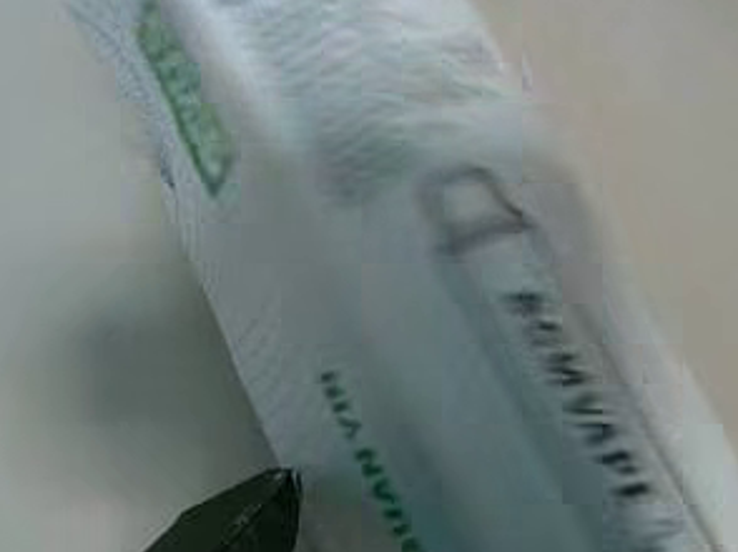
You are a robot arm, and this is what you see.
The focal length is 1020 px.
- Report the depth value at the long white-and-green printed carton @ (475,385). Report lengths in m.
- That's 0.093 m.
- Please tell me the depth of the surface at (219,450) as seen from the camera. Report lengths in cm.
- Depth: 13.0 cm.
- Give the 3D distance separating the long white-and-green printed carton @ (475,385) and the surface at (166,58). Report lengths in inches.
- Close to 2.1 in.
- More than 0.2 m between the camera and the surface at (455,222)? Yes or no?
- no
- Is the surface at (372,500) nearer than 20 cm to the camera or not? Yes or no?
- yes
